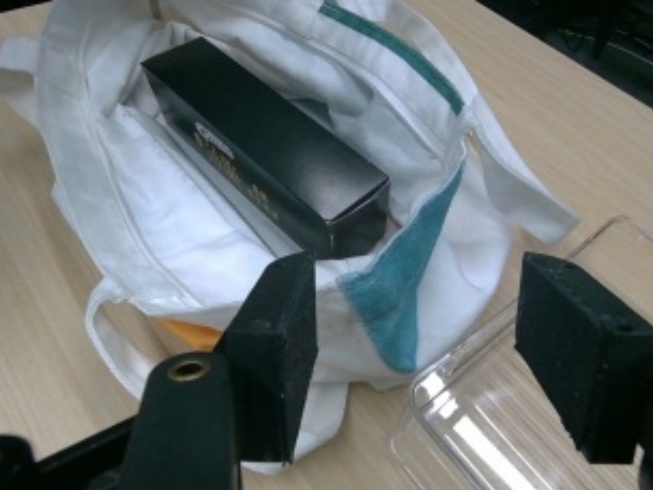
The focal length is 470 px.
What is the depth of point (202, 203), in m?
0.29
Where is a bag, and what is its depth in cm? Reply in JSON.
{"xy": [353, 59], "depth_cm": 30.7}
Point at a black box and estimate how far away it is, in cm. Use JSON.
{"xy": [256, 145], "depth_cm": 26.9}
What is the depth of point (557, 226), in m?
0.26
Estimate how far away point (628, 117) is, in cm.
42.4
